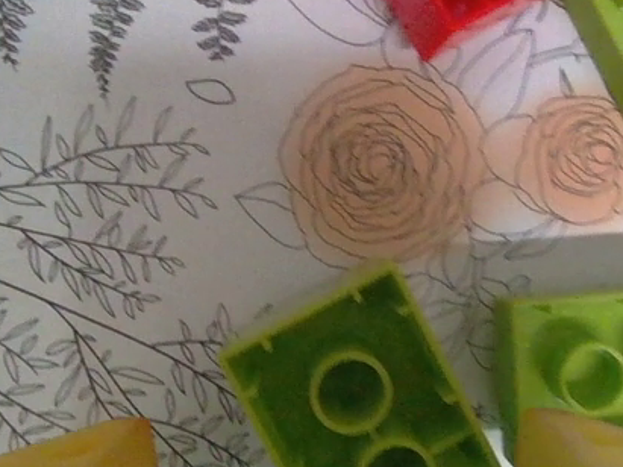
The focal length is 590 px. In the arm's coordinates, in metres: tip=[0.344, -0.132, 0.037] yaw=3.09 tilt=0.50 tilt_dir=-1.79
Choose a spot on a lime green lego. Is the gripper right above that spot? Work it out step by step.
Lime green lego: pixel (347, 391)
Spot straight below the gripper: (335, 439)
Gap right in the image ≈ 0.003 m
Gap up in the image ≈ 0.006 m
Image right, in the arm's axes = (cos(yaw), sin(yaw)) = (cos(3.09), sin(3.09)) = (-0.999, 0.052)
Image up, in the arm's axes = (-sin(yaw), cos(yaw)) = (-0.052, -0.999)
Move = gap right × image right + gap up × image up = 0.003 × (-0.999, 0.052) + 0.006 × (-0.052, -0.999) = (-0.003, -0.006) m
Target = tip + move = (0.344, -0.132) + (-0.003, -0.006) = (0.341, -0.138) m
Distance to move = √((-0.003)² + (-0.006)²) = 0.007 m
Lined up (within 0.02 m)? 0.007 < 0.02, so yes
